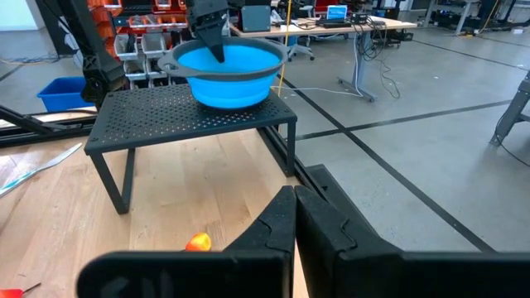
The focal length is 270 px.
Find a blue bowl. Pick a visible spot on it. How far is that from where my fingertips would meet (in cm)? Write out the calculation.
Where the fingertips would meet: pixel (292, 196), depth: about 10.9 cm
Blue bowl: pixel (230, 84), depth: about 40.8 cm
Forward = object depth - fingertip depth = 40.8 - 10.9 = 29.9 cm
Right of the fingertips: about -6.5 cm
Down from the fingertips: about -12.0 cm
Total distance = sqrt(forward^2 + right^2 + down^2) = sqrt(29.9^2 + (-6.5)^2 + (-12.0)^2) = 32.9 cm
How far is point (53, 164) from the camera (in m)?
0.56
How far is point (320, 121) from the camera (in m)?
2.62
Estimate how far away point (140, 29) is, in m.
2.06
